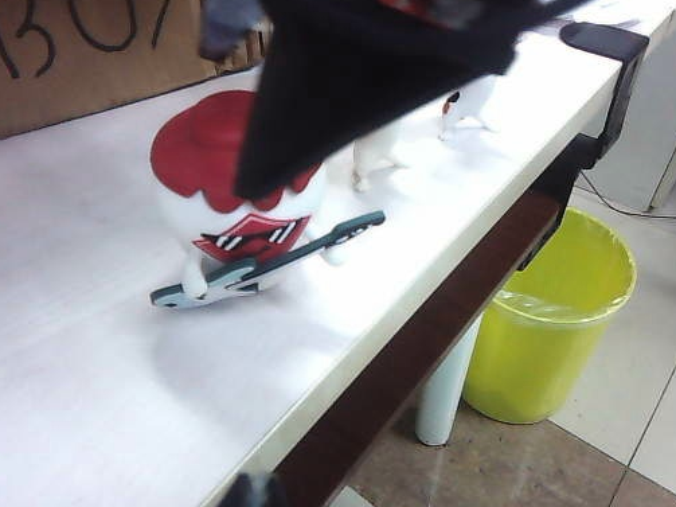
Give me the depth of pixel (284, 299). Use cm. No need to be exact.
25cm
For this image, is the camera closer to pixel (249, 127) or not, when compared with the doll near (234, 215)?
yes
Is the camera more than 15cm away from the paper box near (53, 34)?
yes
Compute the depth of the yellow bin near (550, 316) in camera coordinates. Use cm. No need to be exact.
85cm
